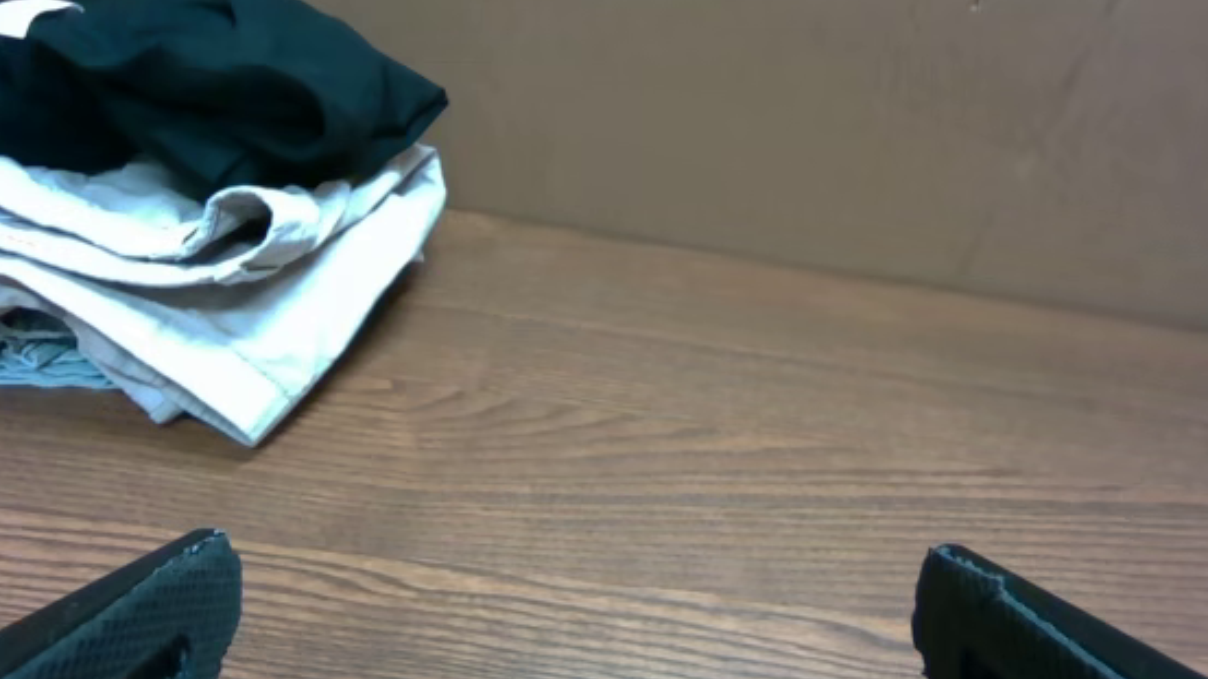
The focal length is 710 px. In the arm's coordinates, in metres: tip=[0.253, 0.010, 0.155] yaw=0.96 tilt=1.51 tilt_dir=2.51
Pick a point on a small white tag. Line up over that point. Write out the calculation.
Small white tag: at (9, 16)
Spot straight below the gripper: below the image
Gap right in the image ≈ -0.263 m
Gap up in the image ≈ 0.282 m
Image right, in the arm's axes = (cos(yaw), sin(yaw)) = (cos(0.96), sin(0.96)) = (0.574, 0.819)
Image up, in the arm's axes = (-sin(yaw), cos(yaw)) = (-0.819, 0.574)
Move = gap right * image right + gap up * image up = -0.263 * (0.574, 0.819) + 0.282 * (-0.819, 0.574) = (-0.382, -0.054) m
New position = tip + move = (0.253, 0.010) + (-0.382, -0.054) = (-0.129, -0.044) m
Distance to move = sqrt((-0.382)^2 + (-0.054)^2) = 0.386 m
Lined up before the move (within 0.02 m)? 0.386 >= 0.02, so no
